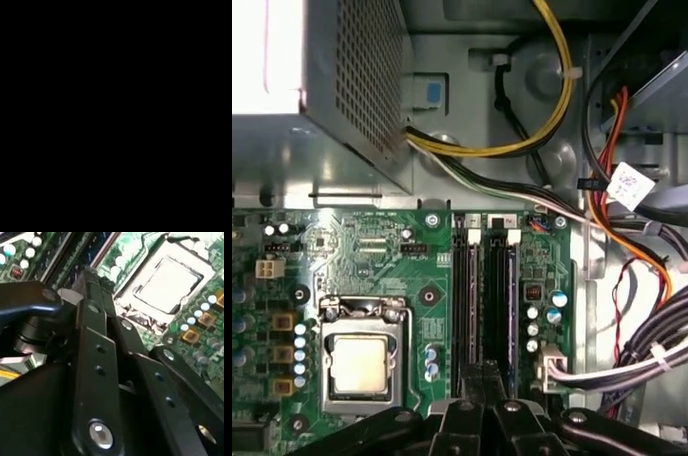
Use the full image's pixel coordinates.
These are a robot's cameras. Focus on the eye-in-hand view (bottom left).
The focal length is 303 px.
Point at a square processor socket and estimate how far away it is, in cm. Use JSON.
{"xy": [165, 284], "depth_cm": 20.9}
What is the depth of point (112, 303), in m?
0.142
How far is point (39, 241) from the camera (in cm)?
18.6
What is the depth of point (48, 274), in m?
0.198
